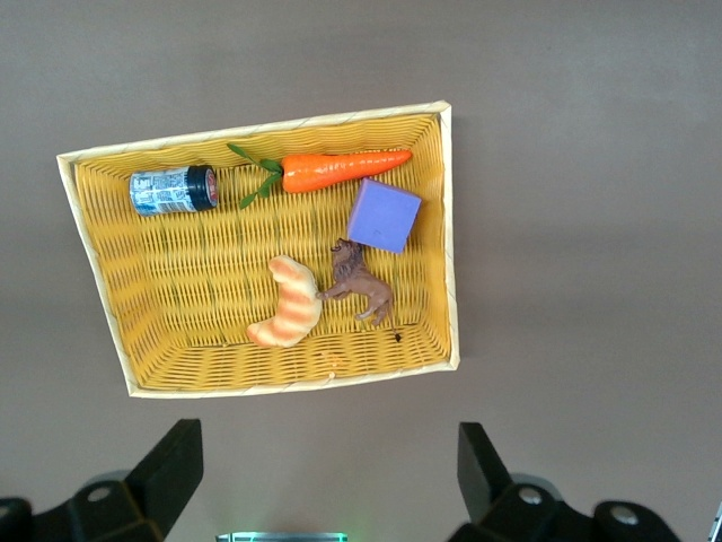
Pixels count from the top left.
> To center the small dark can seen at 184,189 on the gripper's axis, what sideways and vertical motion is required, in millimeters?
The in-plane displacement from the gripper axis to the small dark can seen at 184,189 amounts to 171 millimeters left and 112 millimeters up.
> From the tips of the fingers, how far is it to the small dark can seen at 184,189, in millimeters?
The small dark can seen at 184,189 is located 363 millimeters from the end effector's fingertips.
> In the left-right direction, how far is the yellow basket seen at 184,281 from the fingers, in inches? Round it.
Taken left-right from the claw, the yellow basket seen at 184,281 is located 8 inches left.
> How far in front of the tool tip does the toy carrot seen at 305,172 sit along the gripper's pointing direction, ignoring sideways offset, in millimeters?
For the fingertips to be even with the toy carrot seen at 305,172, the arm must advance 312 millimeters.
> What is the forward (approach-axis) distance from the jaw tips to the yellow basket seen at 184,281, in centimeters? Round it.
Moving straight along its axis, the tool tip reaches the level of the yellow basket seen at 184,281 after 37 centimeters.
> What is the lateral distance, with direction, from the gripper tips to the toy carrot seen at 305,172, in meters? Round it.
The lateral move that lines the hand up with the toy carrot seen at 305,172 is 0.05 meters left.
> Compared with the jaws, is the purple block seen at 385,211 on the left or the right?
The purple block seen at 385,211 is positioned to the gripper's right.
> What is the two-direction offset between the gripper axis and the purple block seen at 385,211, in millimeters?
The in-plane displacement from the gripper axis to the purple block seen at 385,211 amounts to 36 millimeters right and 89 millimeters up.
